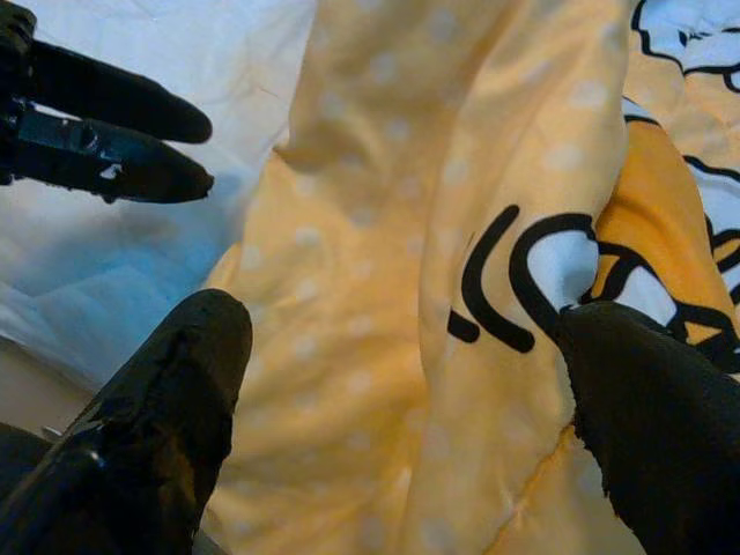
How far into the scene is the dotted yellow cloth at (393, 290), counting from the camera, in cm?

19.8 centimetres.

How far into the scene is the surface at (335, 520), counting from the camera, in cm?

20.1 centimetres.

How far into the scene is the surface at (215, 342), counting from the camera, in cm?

8.1 centimetres.

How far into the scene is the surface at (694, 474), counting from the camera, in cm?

6.2 centimetres.

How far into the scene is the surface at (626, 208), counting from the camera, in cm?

15.7 centimetres.

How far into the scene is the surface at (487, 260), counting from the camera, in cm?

13.4 centimetres.

